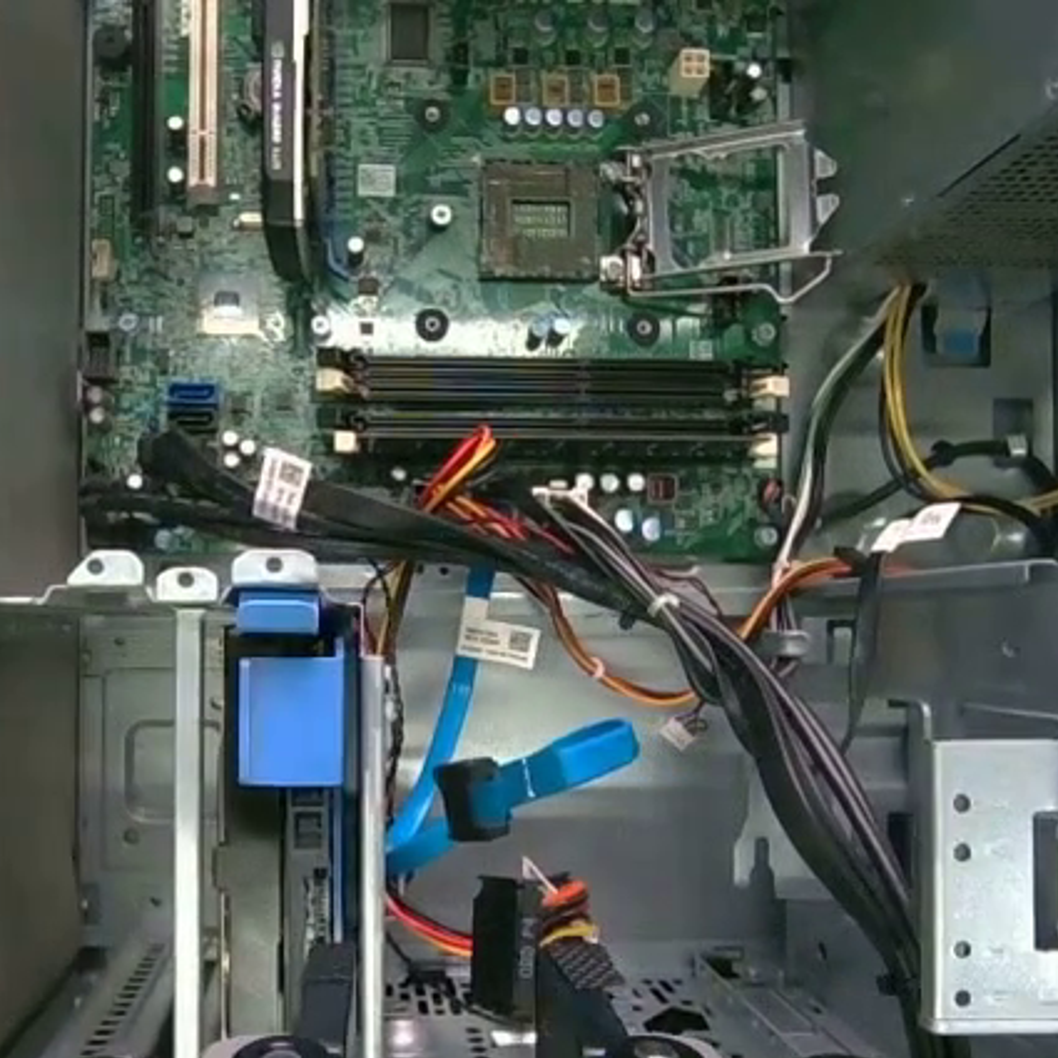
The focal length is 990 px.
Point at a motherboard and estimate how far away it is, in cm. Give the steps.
Location: (389, 225)
Edge pixels: (87, 258), (776, 281)
Apparent size = √((776 - 87)² + (281 - 258)²) = 689 px
True size ≈ 23.9 cm
Depth = focal length · true size / apparent size = 990 · 23.9 / 689 = 34.3 cm
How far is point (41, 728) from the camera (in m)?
0.31
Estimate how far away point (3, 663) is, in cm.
27.0
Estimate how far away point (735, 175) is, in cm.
35.0
